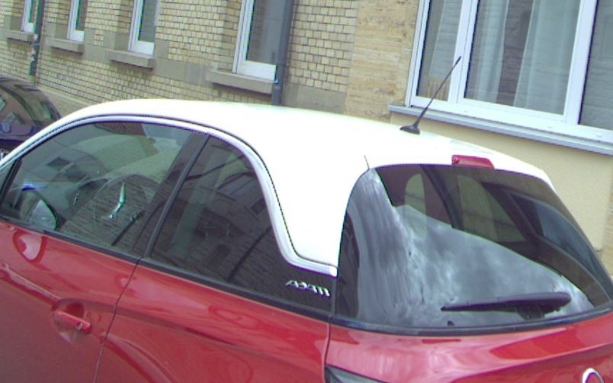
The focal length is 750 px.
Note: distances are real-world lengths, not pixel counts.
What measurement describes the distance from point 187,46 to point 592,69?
563 cm

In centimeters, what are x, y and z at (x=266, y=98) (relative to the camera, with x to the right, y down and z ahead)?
(-41, -96, 819)

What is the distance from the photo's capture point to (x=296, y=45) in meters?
7.78

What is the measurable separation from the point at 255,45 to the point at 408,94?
9.59ft

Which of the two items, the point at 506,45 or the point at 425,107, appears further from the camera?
the point at 425,107

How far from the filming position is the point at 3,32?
1500 cm

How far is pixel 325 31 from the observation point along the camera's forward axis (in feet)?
24.3

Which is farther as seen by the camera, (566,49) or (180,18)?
(180,18)

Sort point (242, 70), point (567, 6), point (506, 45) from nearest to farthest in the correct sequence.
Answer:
1. point (567, 6)
2. point (506, 45)
3. point (242, 70)

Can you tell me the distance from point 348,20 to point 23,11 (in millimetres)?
9675

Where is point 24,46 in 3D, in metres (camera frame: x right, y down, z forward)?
(-4.97, -2.54, 14.15)

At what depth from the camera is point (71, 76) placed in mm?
12415

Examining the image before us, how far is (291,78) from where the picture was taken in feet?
25.7

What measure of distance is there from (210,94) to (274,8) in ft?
4.14

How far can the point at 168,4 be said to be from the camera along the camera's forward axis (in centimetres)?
998

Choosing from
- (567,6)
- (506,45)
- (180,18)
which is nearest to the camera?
(567,6)

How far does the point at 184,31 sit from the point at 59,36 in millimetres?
4230

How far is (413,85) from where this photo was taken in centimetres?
669

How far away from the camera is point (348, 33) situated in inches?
282

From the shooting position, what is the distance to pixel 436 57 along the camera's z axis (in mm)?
6799

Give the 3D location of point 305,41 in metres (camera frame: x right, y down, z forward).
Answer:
(-0.01, -1.47, 7.67)

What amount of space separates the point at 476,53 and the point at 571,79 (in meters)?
0.97

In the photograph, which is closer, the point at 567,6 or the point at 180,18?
the point at 567,6
